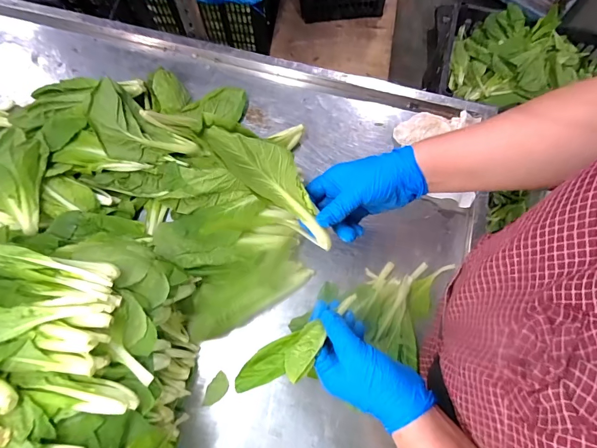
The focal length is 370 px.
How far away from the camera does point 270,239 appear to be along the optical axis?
20.75 inches

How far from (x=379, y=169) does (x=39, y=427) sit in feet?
1.326

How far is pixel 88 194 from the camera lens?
517mm

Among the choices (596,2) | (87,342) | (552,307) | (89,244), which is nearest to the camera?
(552,307)

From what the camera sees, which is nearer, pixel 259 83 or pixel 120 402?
pixel 120 402

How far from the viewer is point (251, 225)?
520 mm

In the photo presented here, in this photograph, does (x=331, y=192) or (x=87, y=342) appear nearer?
(x=87, y=342)

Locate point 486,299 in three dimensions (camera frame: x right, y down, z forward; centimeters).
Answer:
(16.2, 6.5, 31.7)

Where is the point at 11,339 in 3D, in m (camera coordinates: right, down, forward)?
(-0.275, 0.111, 0.352)

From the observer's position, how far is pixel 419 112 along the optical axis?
24.11 inches

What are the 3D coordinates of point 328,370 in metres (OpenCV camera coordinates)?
(0.031, 0.151, 0.378)

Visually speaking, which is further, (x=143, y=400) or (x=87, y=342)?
(x=143, y=400)

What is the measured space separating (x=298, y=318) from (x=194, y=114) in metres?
0.356

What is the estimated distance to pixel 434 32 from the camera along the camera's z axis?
1.463 meters

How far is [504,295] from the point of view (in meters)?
0.295

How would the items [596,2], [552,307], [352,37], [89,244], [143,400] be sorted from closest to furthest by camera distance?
[552,307] < [143,400] < [89,244] < [352,37] < [596,2]

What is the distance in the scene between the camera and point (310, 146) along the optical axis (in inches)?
23.54

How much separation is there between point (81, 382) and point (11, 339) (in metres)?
0.078

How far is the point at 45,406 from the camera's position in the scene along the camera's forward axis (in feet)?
1.096

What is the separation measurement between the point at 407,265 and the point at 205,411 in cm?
35.1

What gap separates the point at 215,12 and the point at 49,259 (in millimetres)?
1085

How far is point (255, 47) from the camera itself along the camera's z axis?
130.3cm

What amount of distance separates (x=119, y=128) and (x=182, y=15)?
0.726 ft
